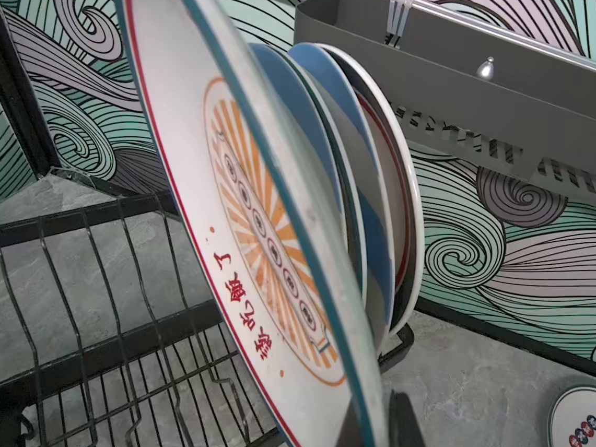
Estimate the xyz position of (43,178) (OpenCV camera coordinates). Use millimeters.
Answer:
(-404, -71, 691)

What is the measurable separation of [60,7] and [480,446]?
76.5cm

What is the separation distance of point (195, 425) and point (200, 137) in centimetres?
36.1

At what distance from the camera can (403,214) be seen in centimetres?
17.2

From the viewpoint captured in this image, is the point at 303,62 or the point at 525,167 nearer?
the point at 303,62

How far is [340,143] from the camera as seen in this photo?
0.16m

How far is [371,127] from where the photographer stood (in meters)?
0.17

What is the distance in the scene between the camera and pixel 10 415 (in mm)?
399

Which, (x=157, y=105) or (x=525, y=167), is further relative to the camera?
(x=525, y=167)

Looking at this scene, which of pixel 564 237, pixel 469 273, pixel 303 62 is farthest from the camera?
pixel 469 273

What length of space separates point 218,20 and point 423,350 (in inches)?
20.73

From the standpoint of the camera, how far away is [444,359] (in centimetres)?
49.5

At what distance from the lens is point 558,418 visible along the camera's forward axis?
431 millimetres

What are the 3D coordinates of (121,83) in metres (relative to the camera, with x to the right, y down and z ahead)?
(-0.245, -0.192, 0.577)

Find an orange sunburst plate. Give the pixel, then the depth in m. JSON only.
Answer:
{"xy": [253, 238], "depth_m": 0.177}

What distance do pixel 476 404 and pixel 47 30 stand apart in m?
0.77

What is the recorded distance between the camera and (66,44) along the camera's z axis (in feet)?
1.88

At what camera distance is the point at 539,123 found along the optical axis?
21.3cm
